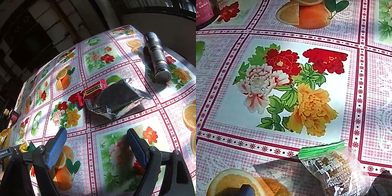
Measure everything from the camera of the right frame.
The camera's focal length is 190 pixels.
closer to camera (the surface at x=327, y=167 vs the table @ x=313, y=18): surface at x=327, y=167
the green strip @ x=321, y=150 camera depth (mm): 116
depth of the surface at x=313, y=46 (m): 0.19
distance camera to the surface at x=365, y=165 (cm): 12
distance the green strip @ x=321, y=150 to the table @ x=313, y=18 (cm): 16
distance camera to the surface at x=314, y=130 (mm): 138
